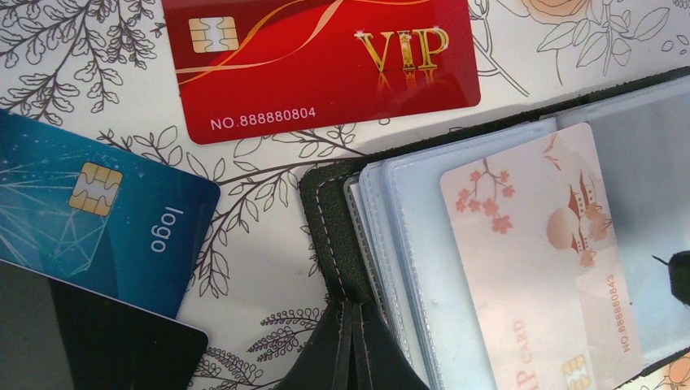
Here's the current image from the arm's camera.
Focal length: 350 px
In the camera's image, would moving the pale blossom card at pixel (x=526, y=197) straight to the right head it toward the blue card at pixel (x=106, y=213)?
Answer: no
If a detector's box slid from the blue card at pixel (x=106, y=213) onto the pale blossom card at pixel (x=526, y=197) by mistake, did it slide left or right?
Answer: right
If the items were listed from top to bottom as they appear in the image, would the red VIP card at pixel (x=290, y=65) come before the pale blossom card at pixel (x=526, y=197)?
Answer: yes
